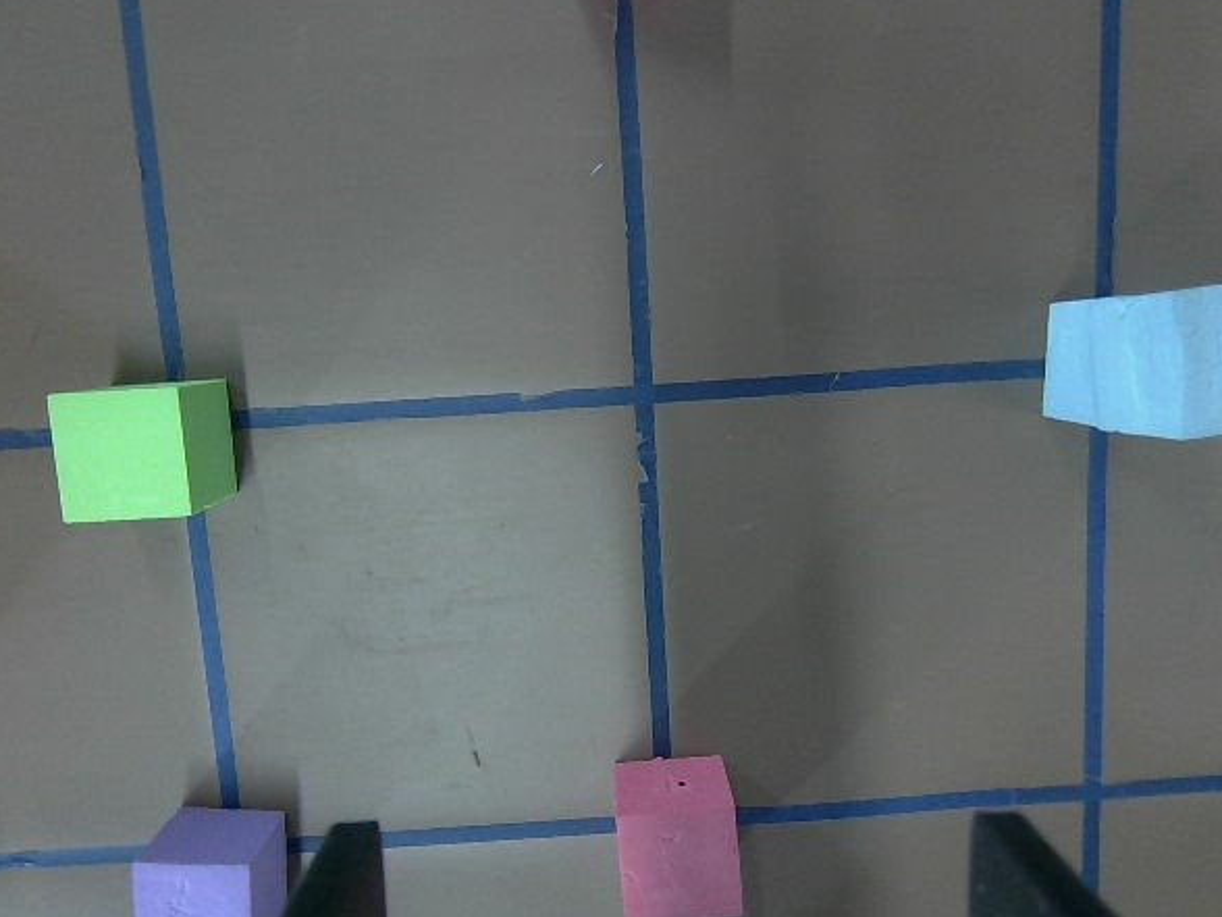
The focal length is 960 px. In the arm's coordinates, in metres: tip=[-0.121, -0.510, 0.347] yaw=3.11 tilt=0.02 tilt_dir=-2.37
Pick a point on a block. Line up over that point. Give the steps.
Block: at (680, 872)
Going straight down, the gripper lands at: (615, 536)
Error right in the picture ≈ 0.028 m
Error up in the picture ≈ -0.163 m
Picture right, in the arm's axes = (cos(yaw), sin(yaw)) = (cos(3.11), sin(3.11)) = (-1.000, 0.032)
Picture up, in the arm's axes = (-sin(yaw), cos(yaw)) = (-0.032, -1.000)
Move = error right * picture right + error up * picture up = 0.028 * (-1.000, 0.032) + (-0.163) * (-0.032, -1.000) = (-0.023, 0.164) m
Goal = tip + move = (-0.121, -0.510) + (-0.023, 0.164) = (-0.144, -0.346) m
Distance to move = sqrt((-0.023)^2 + 0.164^2) = 0.166 m
Already lined up (within 0.02 m)? 0.166 >= 0.02, so no
